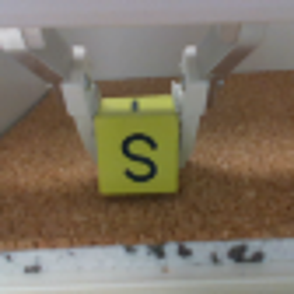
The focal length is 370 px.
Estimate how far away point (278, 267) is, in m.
0.133
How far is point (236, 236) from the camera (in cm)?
13.7
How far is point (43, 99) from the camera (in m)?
0.341
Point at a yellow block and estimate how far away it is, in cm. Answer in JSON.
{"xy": [138, 138], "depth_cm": 16.1}
